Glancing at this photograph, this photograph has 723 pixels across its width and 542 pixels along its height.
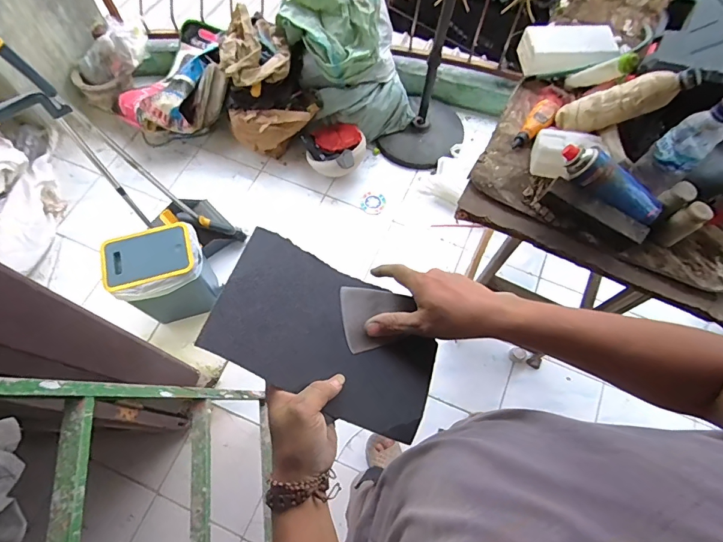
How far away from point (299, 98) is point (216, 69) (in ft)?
1.031

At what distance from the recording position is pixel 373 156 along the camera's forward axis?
1711mm

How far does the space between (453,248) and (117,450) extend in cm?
129.6

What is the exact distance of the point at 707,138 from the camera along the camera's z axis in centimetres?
70.0

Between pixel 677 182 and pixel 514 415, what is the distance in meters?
0.635

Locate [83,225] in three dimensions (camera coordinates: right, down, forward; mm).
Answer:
(-1098, -177, 1592)

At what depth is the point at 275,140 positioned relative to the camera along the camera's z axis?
5.301 feet

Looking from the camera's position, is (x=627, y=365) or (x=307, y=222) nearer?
(x=627, y=365)

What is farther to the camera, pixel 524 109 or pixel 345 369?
pixel 524 109

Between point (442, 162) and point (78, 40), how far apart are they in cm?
160.7

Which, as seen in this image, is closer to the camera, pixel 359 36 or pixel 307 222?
pixel 359 36

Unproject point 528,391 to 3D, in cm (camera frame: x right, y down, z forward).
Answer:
(51.4, 37.5, 126.0)

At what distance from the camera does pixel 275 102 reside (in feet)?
5.086

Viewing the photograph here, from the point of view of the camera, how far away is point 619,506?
8.67 inches

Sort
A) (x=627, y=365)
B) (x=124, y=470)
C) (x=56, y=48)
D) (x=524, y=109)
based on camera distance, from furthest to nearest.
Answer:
(x=56, y=48) → (x=124, y=470) → (x=524, y=109) → (x=627, y=365)

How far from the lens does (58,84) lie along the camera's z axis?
5.599 ft

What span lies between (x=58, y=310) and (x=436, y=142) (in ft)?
4.890

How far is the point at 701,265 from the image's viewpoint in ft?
2.578

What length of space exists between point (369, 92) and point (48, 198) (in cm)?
130.9

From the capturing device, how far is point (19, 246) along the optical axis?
142.2 cm

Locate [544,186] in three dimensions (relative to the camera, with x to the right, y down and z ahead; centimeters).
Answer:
(34.4, -15.8, 79.4)

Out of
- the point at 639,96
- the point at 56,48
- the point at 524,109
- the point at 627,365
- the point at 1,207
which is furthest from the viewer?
the point at 56,48

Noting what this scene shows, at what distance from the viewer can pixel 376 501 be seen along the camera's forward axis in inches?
18.65
